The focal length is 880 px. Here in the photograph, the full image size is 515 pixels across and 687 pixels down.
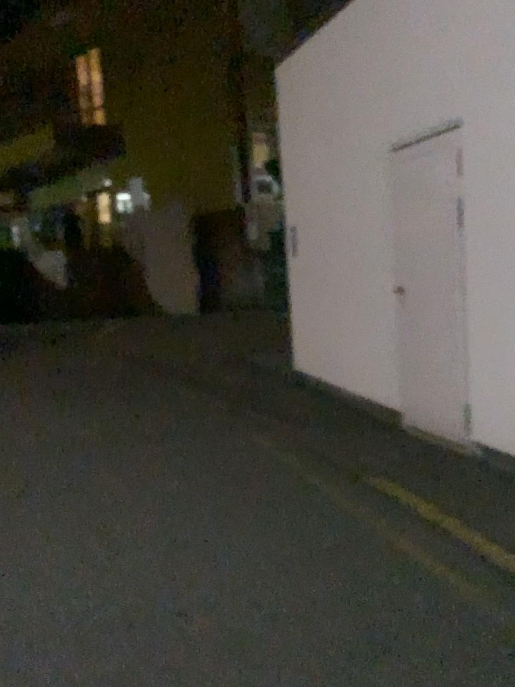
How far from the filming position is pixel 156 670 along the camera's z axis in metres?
3.00

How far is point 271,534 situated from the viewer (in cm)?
442

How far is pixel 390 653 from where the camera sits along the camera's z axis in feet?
10.1

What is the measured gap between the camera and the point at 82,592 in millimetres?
3709

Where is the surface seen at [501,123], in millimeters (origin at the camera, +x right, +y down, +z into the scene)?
(1371, -1234, 5002)

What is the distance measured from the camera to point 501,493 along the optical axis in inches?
190

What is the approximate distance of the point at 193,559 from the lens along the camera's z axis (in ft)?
13.4

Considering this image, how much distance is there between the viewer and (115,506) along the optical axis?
497 centimetres

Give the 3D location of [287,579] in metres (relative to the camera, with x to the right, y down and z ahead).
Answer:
(0.13, 1.03, 3.81)

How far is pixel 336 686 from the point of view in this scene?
2862mm

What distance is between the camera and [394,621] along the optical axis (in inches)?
132

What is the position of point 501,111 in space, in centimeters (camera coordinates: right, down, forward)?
(137, -130, 500)
